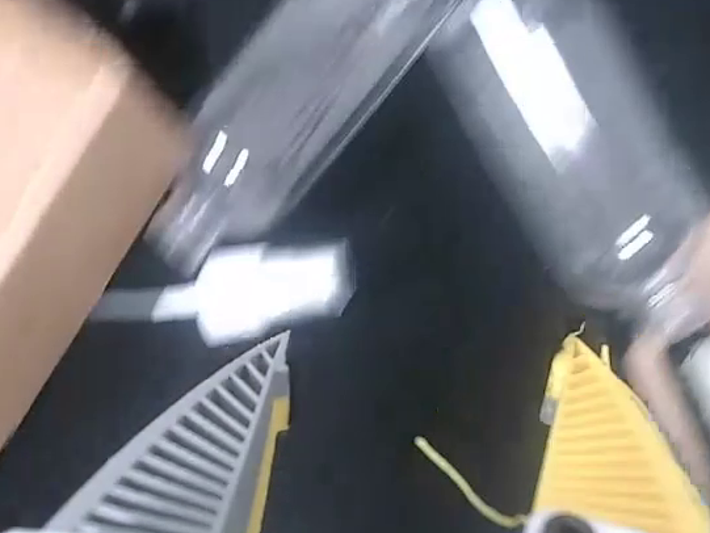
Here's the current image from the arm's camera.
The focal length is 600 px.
> What's the z-distance of the surface at 415,194 from the camera? Answer in a sentence.
I'd estimate 20.9 cm.
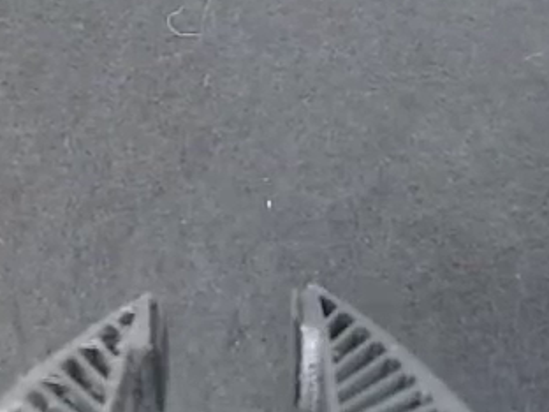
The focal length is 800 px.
> What's the z-distance of the surface at 247,397 from the camera? Answer in a sentence.
I'd estimate 17.1 cm.
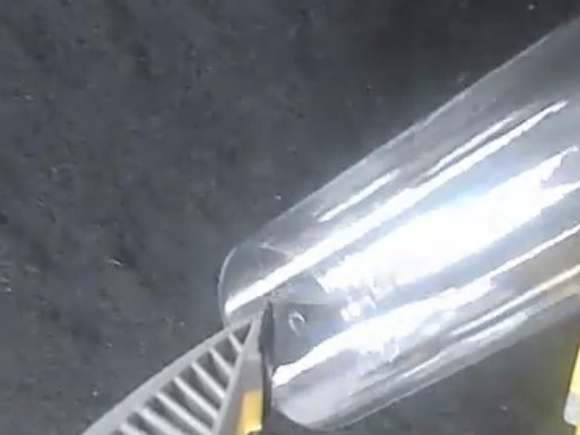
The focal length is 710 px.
> What's the z-distance of the surface at 164,243 from the camera? Answer in a sentence.
I'd estimate 17.7 cm.
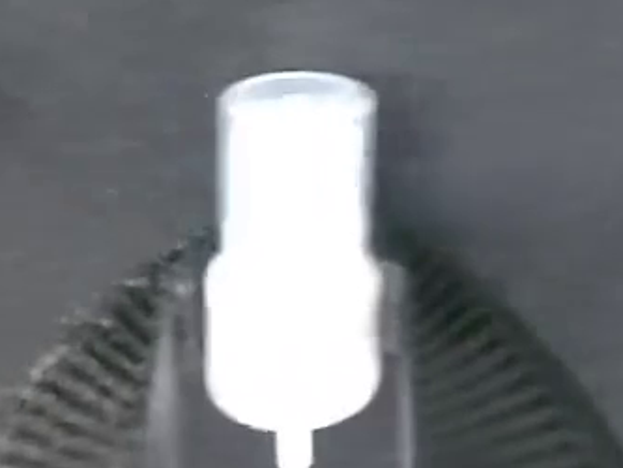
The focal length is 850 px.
> What's the z-distance of the surface at 423,369 from the camera? Answer in a sentence.
I'd estimate 10.3 cm.
